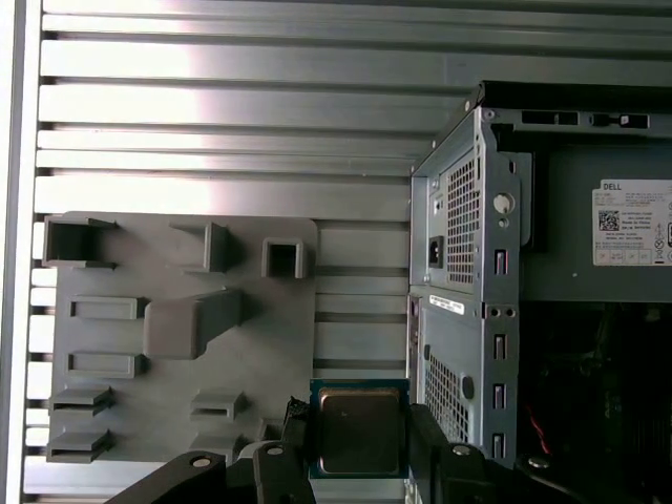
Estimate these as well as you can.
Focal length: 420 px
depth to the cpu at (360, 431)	5.9 in
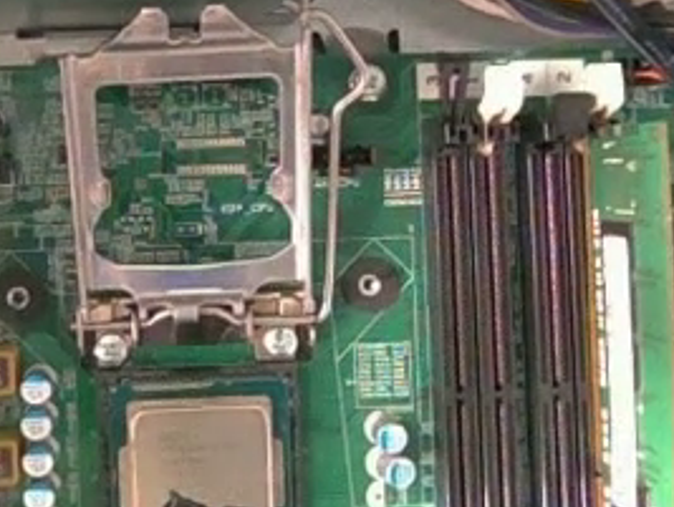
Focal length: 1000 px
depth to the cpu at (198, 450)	8.3 in
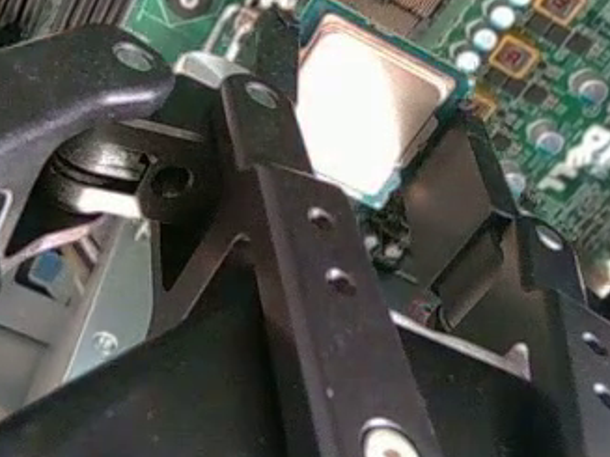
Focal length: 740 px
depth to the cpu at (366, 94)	5.7 in
